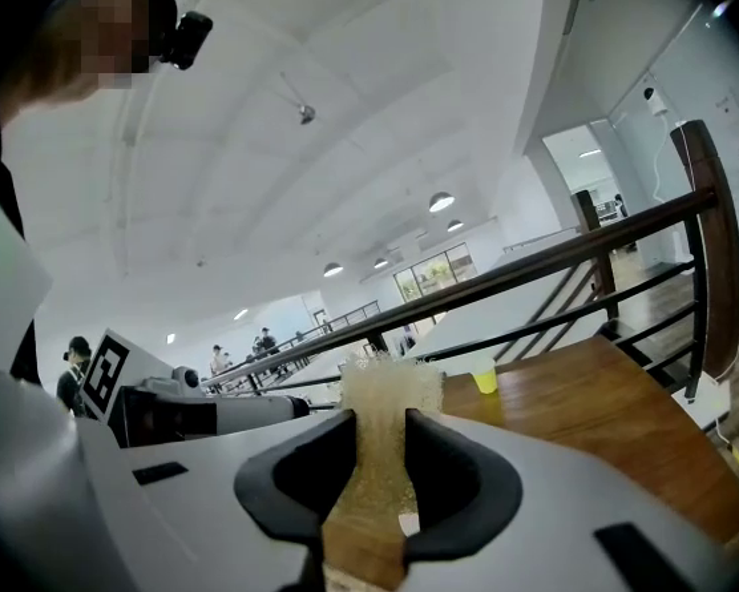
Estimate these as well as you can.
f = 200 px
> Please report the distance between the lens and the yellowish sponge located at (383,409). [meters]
0.09m
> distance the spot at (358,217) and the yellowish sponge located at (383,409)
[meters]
5.31m
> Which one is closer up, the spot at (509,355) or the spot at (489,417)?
The spot at (489,417)
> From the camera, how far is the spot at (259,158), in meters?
2.54m
